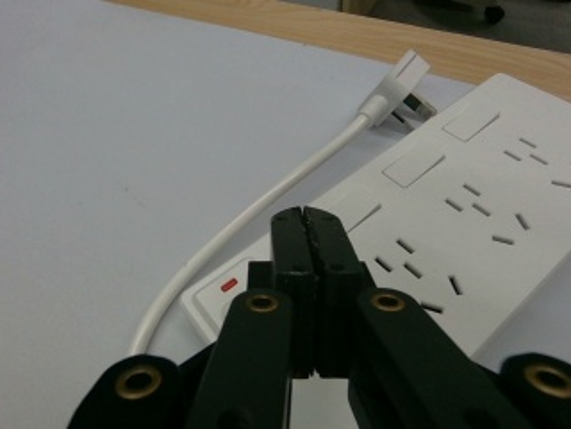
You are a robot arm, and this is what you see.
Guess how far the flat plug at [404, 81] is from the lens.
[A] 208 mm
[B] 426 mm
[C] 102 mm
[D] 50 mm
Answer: [A]
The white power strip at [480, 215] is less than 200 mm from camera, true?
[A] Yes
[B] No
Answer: [A]
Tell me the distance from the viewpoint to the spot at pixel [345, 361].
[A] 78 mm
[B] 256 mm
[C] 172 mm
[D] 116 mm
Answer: [A]
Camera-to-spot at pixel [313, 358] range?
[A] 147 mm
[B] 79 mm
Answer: [B]
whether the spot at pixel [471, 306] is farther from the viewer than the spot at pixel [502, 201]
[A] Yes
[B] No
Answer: [B]
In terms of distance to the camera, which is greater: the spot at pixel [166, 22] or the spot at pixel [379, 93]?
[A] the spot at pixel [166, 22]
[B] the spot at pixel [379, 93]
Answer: [A]
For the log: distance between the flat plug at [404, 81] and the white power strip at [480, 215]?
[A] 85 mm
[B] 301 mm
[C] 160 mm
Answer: [A]
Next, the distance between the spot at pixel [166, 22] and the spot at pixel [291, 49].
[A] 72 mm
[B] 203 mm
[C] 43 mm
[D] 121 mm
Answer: [D]
